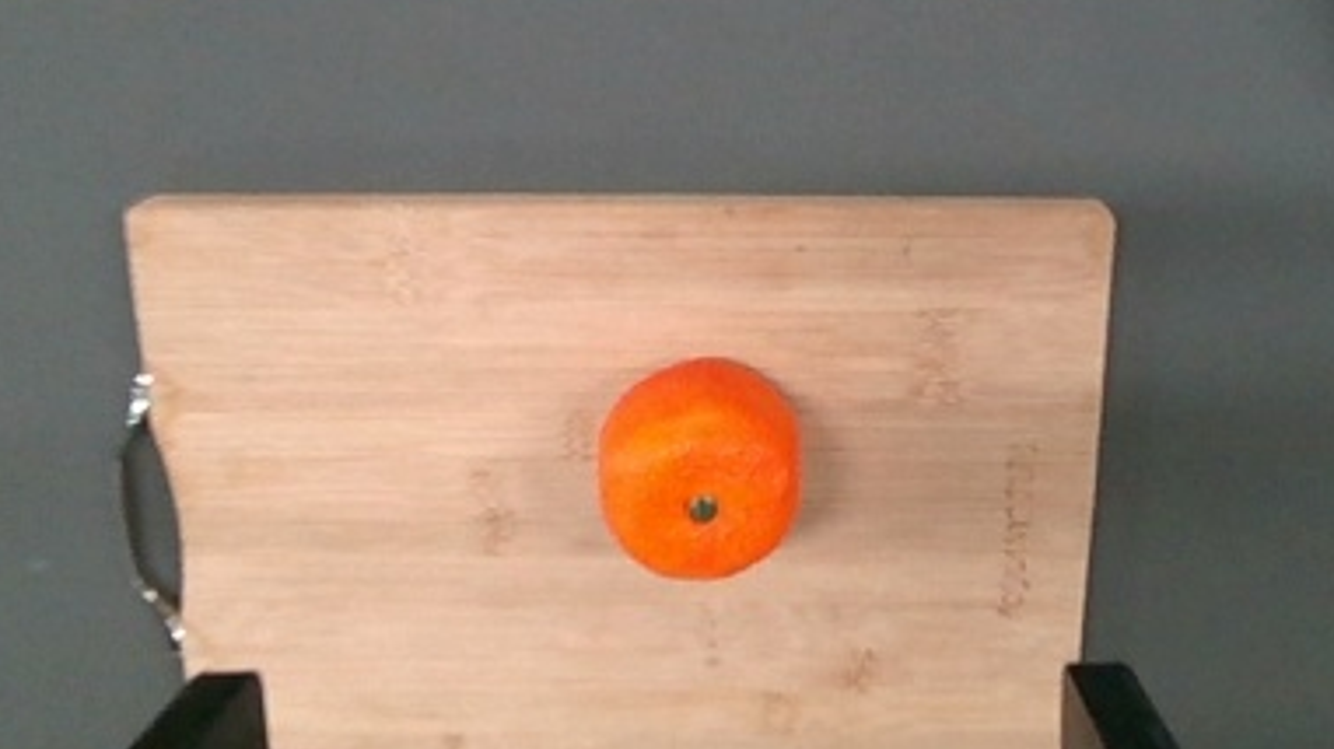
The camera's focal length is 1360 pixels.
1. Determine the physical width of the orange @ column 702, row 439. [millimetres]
62 mm
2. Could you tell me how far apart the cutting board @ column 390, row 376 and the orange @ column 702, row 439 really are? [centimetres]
12.2 cm
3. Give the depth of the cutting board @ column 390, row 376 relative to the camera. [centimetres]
46.8 cm
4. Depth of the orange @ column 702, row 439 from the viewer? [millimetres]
416 mm
